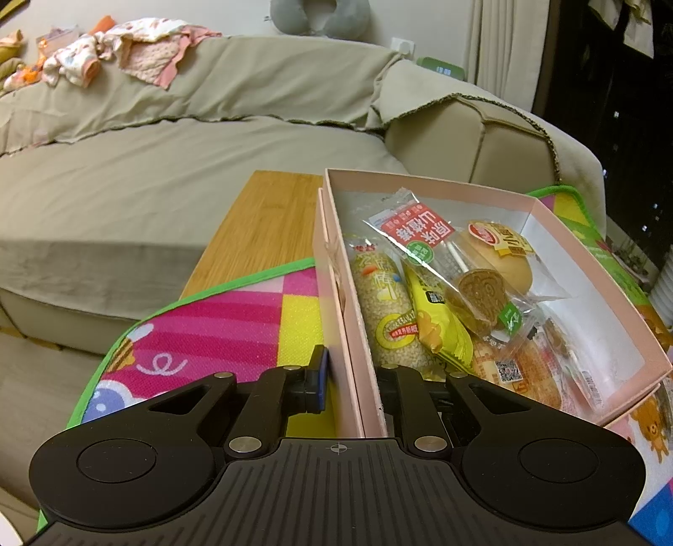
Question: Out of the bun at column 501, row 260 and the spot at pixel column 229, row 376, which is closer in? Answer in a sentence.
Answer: From the camera's viewpoint, the closer of the bun at column 501, row 260 and the spot at pixel column 229, row 376 is the spot at pixel column 229, row 376.

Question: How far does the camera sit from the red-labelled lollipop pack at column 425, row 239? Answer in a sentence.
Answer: The red-labelled lollipop pack at column 425, row 239 is at a depth of 170 millimeters.

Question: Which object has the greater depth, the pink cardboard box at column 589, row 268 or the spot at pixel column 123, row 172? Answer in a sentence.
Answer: In terms of distance to the camera, between the pink cardboard box at column 589, row 268 and the spot at pixel column 123, row 172 the larger belongs to the spot at pixel column 123, row 172.

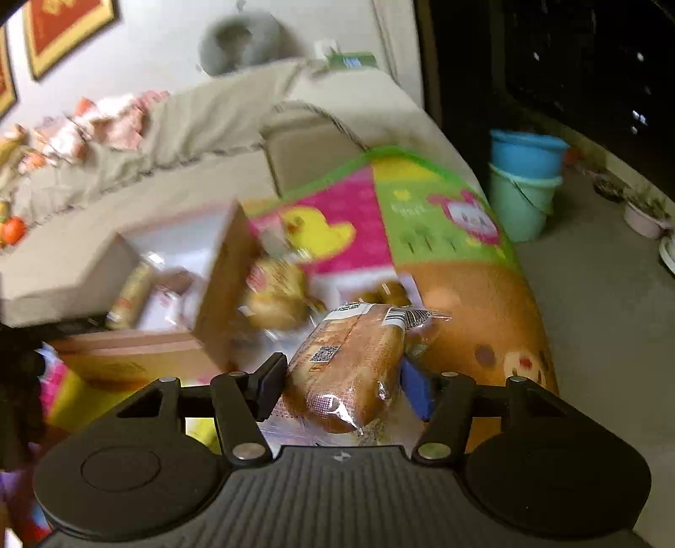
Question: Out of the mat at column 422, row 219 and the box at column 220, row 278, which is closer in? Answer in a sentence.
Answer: From the camera's viewpoint, the closer of the mat at column 422, row 219 and the box at column 220, row 278 is the box.

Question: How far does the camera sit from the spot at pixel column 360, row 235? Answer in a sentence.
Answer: The spot at pixel column 360, row 235 is at a depth of 369 millimeters.

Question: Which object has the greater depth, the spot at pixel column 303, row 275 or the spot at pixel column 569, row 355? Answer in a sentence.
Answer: In terms of distance to the camera, between the spot at pixel column 303, row 275 and the spot at pixel column 569, row 355 the larger belongs to the spot at pixel column 569, row 355.

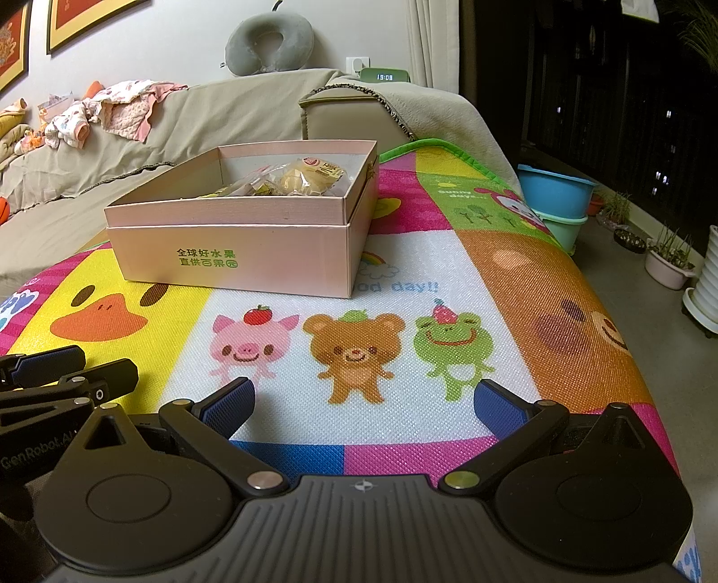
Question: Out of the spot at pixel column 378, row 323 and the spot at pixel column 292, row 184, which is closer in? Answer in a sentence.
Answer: From the camera's viewpoint, the closer of the spot at pixel column 378, row 323 and the spot at pixel column 292, row 184 is the spot at pixel column 378, row 323.

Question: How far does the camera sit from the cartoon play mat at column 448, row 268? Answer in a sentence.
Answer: The cartoon play mat at column 448, row 268 is at a depth of 245 millimeters.

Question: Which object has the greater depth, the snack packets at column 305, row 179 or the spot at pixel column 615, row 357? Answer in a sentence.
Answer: In terms of distance to the camera, between the snack packets at column 305, row 179 and the spot at pixel column 615, row 357 the larger belongs to the snack packets at column 305, row 179.

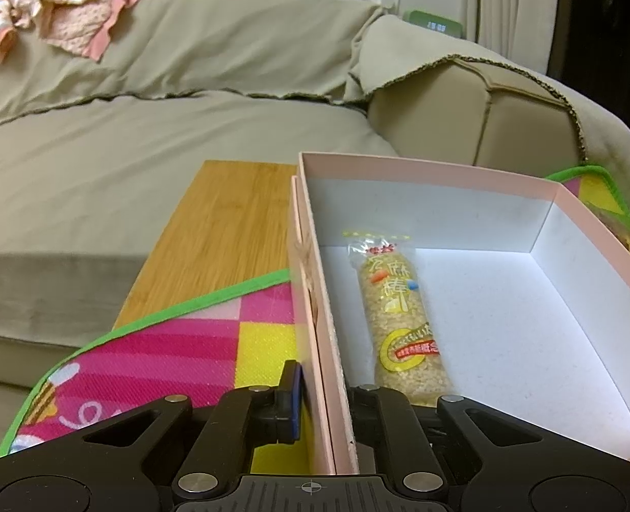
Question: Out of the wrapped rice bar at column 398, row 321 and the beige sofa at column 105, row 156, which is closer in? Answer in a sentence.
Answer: From the camera's viewpoint, the closer of the wrapped rice bar at column 398, row 321 and the beige sofa at column 105, row 156 is the wrapped rice bar.

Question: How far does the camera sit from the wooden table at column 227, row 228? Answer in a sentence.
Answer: The wooden table at column 227, row 228 is at a depth of 282 millimeters.

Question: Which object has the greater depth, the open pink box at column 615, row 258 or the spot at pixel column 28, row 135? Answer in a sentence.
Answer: In terms of distance to the camera, between the open pink box at column 615, row 258 and the spot at pixel column 28, row 135 the larger belongs to the spot at pixel column 28, row 135.

